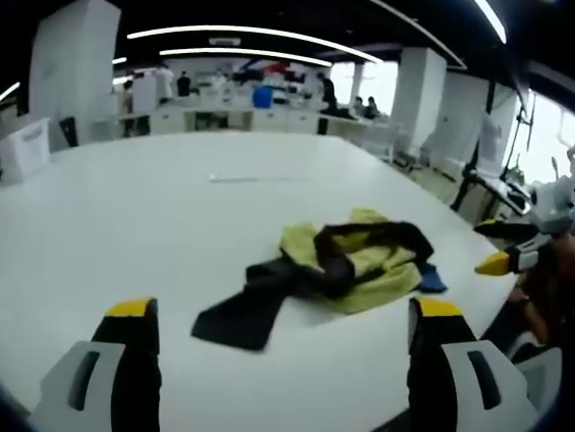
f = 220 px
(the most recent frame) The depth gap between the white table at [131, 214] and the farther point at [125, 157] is 0.26 m.
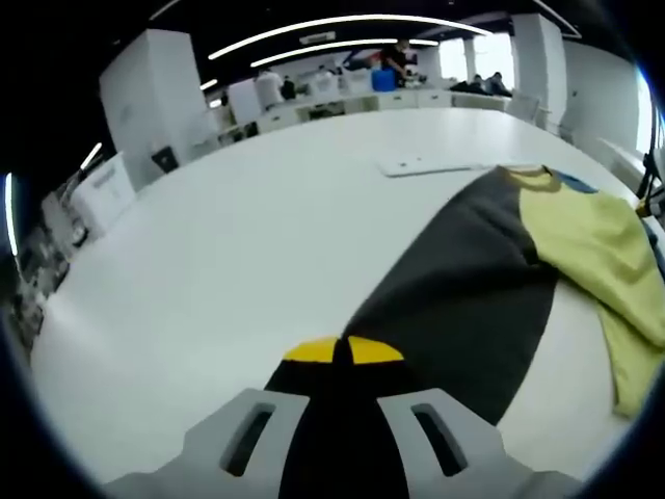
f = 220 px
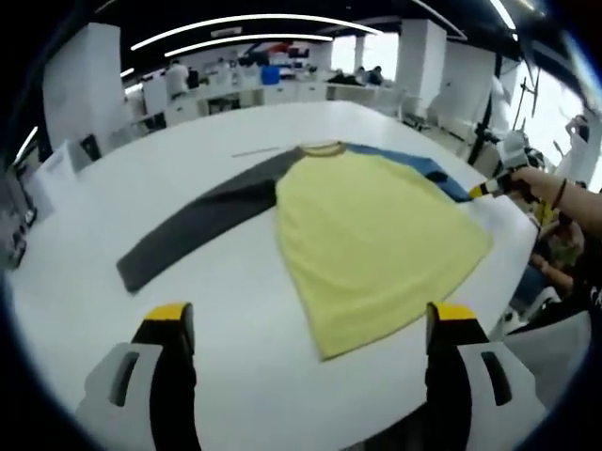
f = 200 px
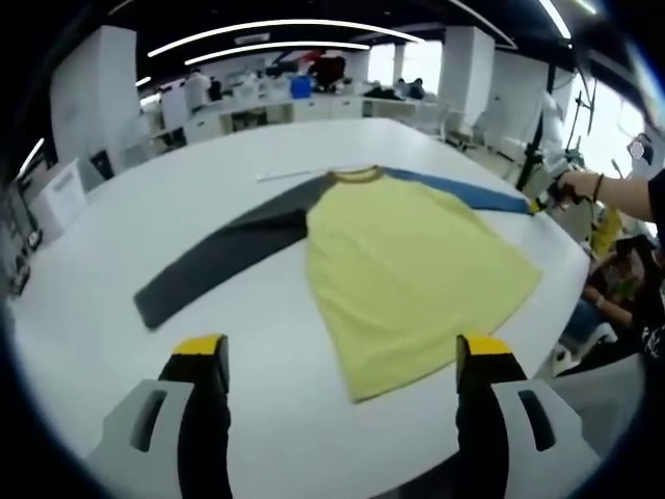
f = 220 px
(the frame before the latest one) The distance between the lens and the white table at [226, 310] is 0.19 m.
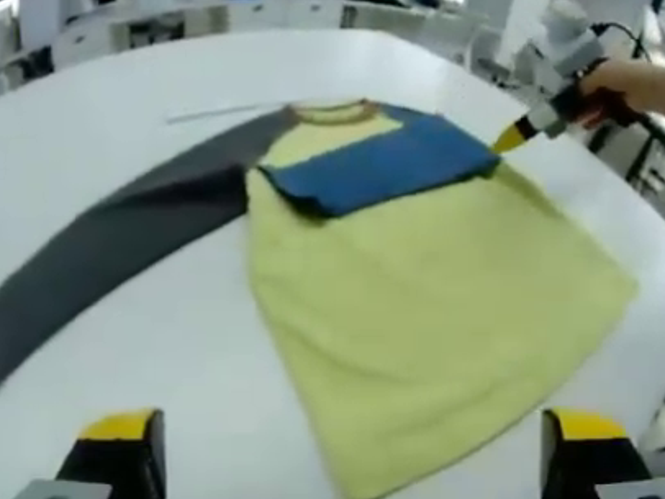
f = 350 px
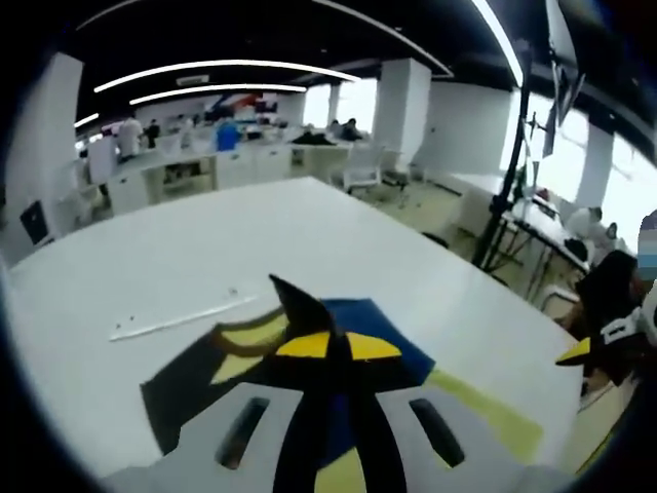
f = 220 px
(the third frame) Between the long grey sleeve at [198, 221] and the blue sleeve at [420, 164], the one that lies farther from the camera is the blue sleeve.
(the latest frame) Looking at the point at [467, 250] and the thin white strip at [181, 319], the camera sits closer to the thin white strip at [181, 319].
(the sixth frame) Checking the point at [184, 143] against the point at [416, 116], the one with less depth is the point at [184, 143].
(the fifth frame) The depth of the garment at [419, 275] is 0.26 m.
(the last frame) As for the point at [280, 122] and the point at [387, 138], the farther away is the point at [280, 122].
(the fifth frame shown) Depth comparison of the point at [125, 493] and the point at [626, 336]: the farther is the point at [626, 336].
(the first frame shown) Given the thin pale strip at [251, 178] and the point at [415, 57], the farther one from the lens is the point at [415, 57].
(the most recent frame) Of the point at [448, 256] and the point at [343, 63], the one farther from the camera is the point at [343, 63].
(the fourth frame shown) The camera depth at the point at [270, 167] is 0.52 m.
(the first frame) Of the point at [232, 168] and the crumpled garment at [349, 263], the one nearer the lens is the crumpled garment at [349, 263].
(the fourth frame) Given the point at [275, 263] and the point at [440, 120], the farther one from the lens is the point at [440, 120].
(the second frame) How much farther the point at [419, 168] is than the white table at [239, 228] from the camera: 0.04 m.
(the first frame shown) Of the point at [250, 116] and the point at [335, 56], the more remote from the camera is the point at [335, 56].
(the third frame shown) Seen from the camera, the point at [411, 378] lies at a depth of 0.13 m.
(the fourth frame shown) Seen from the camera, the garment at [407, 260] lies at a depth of 0.30 m.
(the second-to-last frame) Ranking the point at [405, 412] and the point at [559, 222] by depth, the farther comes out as the point at [559, 222].
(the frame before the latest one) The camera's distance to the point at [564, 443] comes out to 0.07 m.
